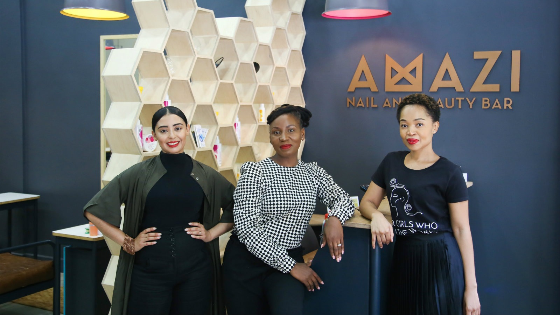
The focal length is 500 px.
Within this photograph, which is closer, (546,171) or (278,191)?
(278,191)

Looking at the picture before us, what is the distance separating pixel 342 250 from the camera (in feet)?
8.21

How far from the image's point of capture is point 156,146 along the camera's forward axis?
2932 millimetres

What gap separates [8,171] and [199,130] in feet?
11.0

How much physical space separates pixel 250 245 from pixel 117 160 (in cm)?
93

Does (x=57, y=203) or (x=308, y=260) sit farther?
(x=57, y=203)

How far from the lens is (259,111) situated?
13.0ft

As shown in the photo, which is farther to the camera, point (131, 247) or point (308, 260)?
point (308, 260)

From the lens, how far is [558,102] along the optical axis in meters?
3.54

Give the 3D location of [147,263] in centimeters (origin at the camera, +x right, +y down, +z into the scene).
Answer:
(-64, 51, 239)

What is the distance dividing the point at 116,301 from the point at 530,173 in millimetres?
2945

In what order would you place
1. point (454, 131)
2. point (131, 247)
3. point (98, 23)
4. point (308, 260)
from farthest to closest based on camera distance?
point (98, 23), point (454, 131), point (308, 260), point (131, 247)

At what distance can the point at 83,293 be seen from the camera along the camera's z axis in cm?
338

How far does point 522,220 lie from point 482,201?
308mm

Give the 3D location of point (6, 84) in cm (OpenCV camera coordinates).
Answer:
(-296, -80, 541)

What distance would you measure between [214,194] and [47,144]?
11.4 ft

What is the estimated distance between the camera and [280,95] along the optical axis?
421cm

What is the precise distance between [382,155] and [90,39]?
3.12 meters

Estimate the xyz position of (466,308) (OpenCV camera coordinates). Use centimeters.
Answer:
(87, 71, 233)

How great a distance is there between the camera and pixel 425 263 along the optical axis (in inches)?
93.4

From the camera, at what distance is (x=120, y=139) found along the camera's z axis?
9.04 ft

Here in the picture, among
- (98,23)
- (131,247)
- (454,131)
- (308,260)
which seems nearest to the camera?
(131,247)

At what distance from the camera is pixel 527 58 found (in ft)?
11.8
